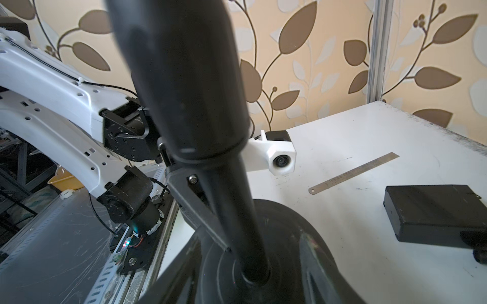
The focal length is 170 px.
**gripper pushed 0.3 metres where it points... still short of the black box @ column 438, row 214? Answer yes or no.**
no

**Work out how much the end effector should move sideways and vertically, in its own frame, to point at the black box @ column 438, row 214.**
0.265 metres right / 0.095 metres down

